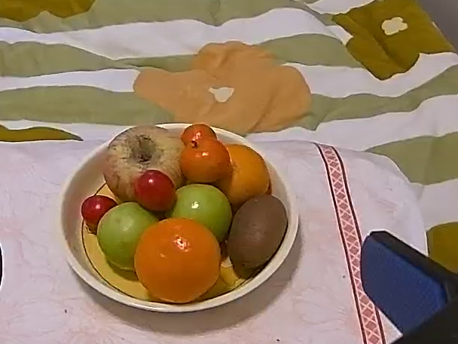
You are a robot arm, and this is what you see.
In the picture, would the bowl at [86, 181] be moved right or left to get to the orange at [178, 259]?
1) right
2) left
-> 1)
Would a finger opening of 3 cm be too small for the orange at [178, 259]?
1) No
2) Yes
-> 2)
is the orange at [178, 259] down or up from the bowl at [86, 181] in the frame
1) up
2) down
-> 2)
